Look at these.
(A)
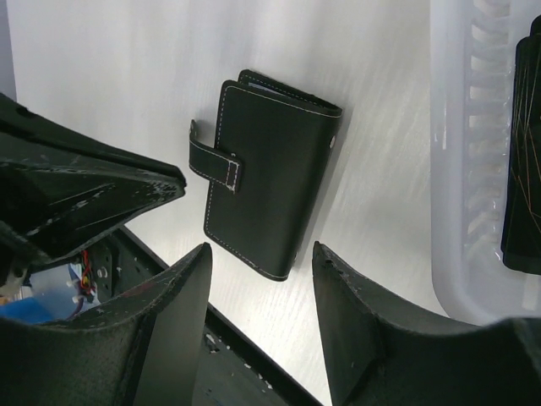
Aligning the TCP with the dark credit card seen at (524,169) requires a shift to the right.
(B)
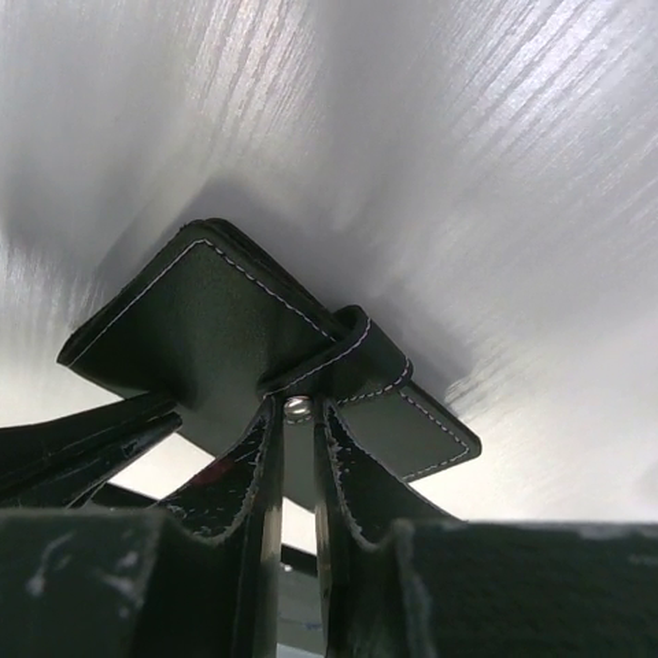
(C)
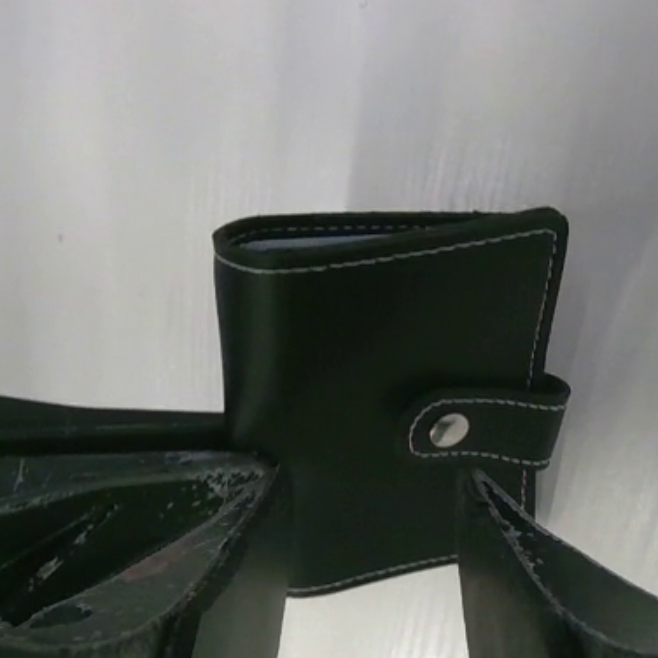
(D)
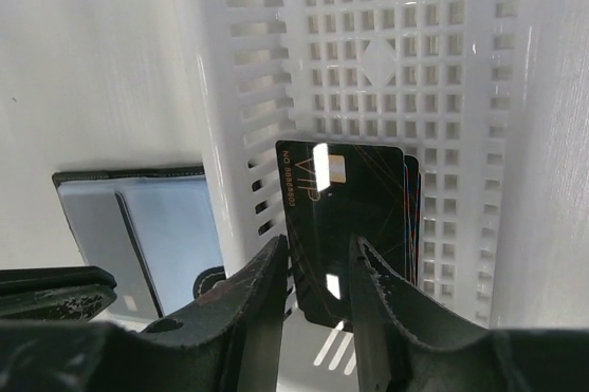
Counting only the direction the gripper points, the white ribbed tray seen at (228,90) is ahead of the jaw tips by 4.8cm.
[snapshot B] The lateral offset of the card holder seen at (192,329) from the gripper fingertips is 2.7cm to the left.
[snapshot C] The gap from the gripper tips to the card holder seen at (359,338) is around 3.1cm.
